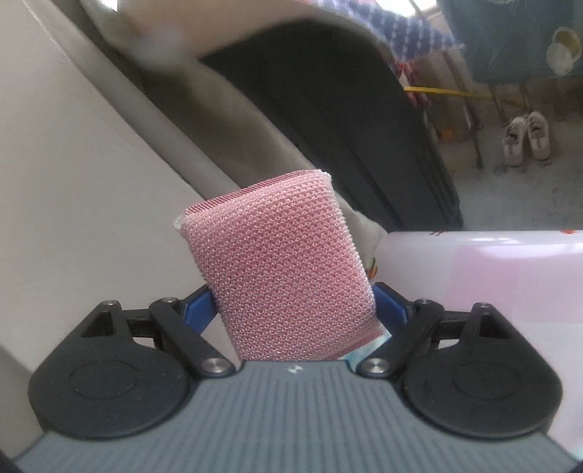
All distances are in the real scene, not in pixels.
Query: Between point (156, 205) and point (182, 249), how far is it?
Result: Just about 64 millimeters.
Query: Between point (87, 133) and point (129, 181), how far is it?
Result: Just about 89 millimeters.
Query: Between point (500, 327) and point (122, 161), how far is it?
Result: Just about 365 millimeters.
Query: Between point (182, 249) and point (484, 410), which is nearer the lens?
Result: It looks like point (484, 410) is nearer.
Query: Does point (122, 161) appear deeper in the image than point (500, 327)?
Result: yes
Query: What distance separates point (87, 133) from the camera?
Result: Roughly 238 millimeters.
